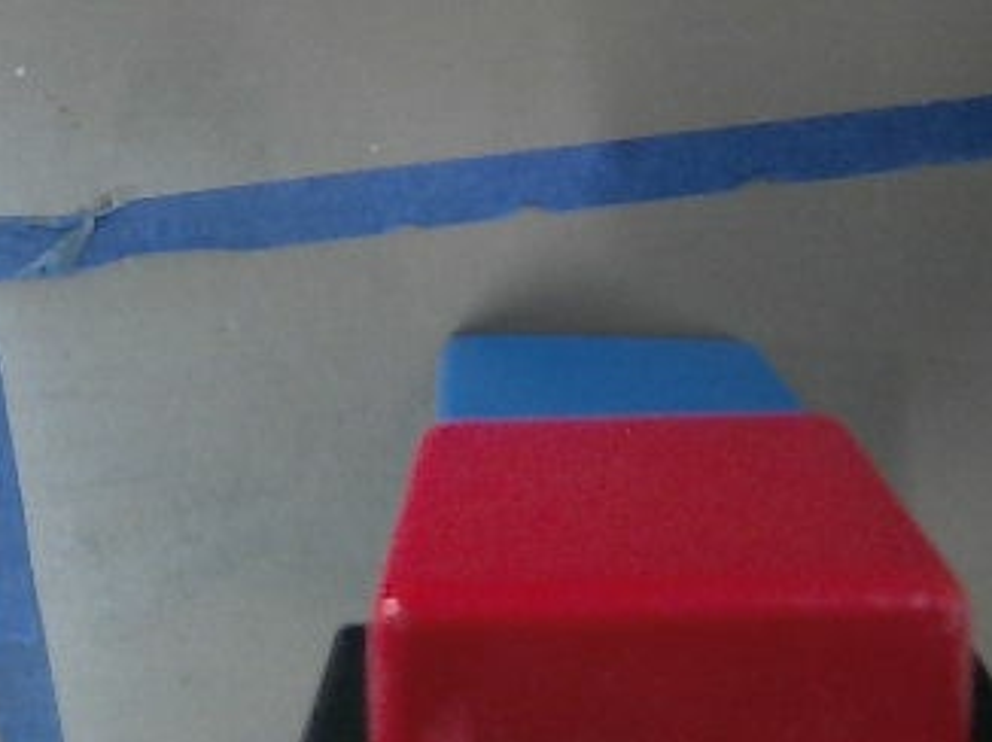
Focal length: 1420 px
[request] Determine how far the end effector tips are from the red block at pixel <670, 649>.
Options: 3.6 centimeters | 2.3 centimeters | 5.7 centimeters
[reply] 3.6 centimeters
